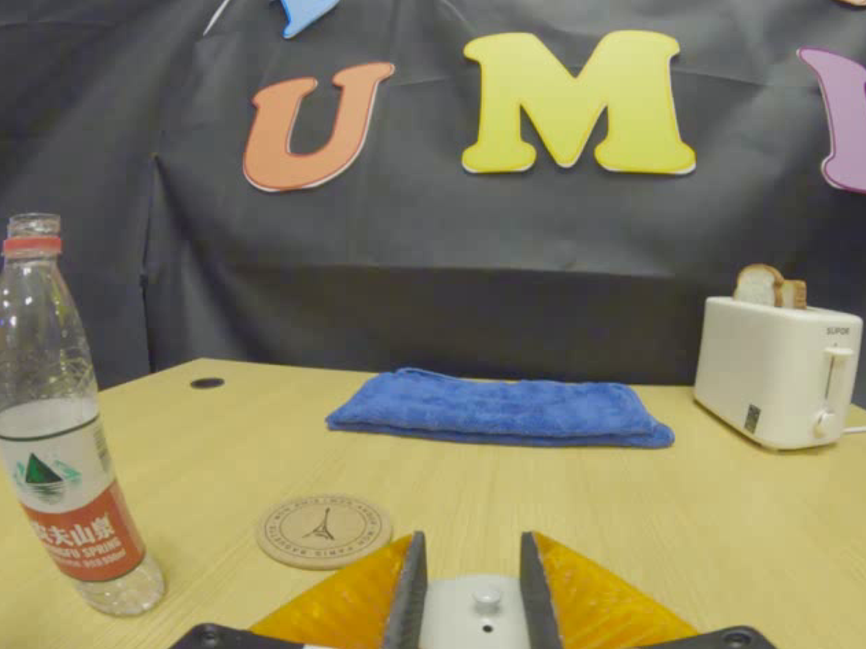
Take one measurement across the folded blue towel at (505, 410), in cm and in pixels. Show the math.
Actual size ~ 34.8 cm
Endpoints: (350, 399), (660, 422)
Apparent size = sqrt((660 - 350)**2 + (422 - 399)**2) = 311 px
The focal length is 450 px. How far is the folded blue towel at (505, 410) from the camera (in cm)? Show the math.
Distance from the camera = focal length * actual size / apparent size = 450 * 34.8 / 311 = 50.4 cm
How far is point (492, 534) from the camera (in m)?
0.287
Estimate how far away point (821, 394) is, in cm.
37.7
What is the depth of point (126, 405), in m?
0.509
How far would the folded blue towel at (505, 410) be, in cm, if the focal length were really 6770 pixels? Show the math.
Distance from the camera = focal length * actual size / apparent size = 6770 * 34.8 / 311 = 757.5 cm
